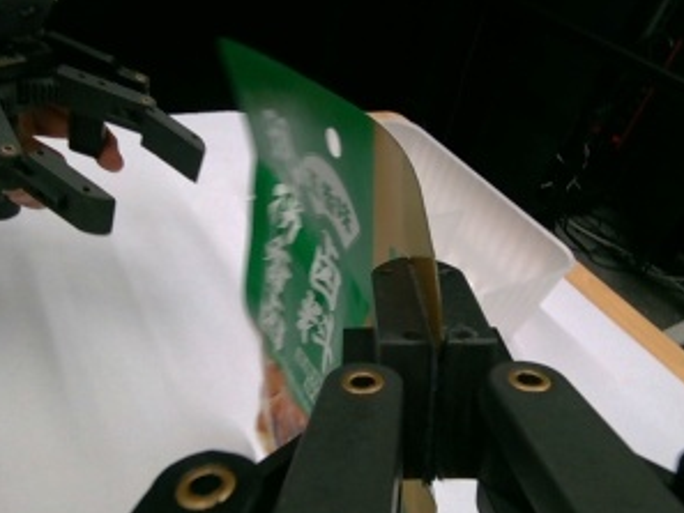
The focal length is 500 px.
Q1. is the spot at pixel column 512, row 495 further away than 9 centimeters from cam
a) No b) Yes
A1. a

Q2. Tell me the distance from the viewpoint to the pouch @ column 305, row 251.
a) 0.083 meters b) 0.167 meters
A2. b

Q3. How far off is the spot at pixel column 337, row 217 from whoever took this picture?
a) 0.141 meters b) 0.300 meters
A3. a

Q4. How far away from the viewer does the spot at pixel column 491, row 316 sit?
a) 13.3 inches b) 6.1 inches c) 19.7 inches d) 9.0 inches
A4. a

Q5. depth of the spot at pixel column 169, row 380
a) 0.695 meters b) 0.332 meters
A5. b

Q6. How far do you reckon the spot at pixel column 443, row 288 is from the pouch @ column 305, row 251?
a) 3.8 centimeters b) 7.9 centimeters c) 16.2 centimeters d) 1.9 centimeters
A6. b

